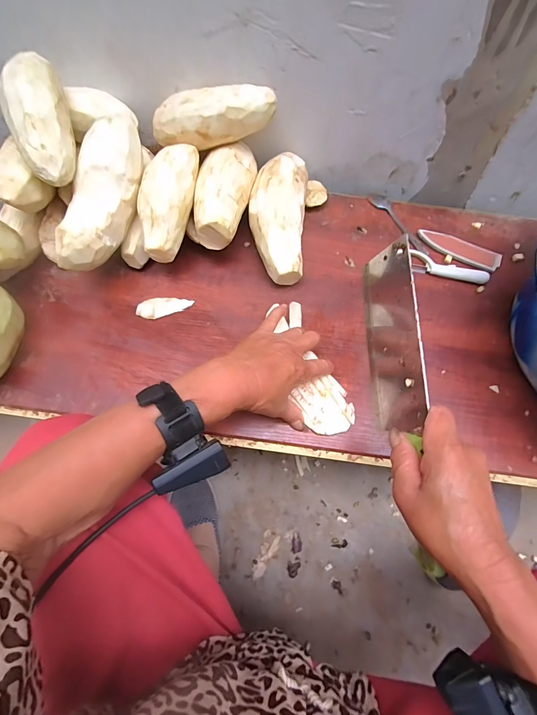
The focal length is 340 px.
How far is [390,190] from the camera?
55.4 cm

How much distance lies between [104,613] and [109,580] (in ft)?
0.087

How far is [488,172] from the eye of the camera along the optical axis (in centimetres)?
51.2

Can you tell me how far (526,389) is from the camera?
432 millimetres

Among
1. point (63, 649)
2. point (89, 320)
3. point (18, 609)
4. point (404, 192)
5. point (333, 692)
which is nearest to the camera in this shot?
point (18, 609)

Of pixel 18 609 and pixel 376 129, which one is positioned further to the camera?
pixel 376 129

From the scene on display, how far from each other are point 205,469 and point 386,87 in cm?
49.5

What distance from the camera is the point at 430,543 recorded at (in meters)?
0.237

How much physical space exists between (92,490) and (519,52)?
2.023 feet

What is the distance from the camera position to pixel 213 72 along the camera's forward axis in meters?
0.415

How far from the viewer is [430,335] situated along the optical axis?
45.7cm

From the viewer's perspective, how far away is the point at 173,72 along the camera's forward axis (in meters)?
0.419

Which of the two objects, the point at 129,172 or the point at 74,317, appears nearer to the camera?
the point at 129,172

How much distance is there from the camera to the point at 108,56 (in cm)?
41.2

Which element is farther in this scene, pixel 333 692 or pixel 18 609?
pixel 333 692

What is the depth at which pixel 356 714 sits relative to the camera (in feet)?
1.015

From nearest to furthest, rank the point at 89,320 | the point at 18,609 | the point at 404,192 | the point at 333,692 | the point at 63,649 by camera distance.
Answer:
1. the point at 18,609
2. the point at 63,649
3. the point at 333,692
4. the point at 89,320
5. the point at 404,192

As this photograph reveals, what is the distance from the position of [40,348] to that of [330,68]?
1.640 ft

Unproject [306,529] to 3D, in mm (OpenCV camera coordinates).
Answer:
(70, 314, 619)

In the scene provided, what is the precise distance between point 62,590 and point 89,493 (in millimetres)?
109

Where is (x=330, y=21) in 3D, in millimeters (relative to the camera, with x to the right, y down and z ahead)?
(68, -368, 372)

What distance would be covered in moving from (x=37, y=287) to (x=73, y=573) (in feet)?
1.193

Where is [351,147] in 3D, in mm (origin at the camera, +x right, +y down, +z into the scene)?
(120, -305, 492)
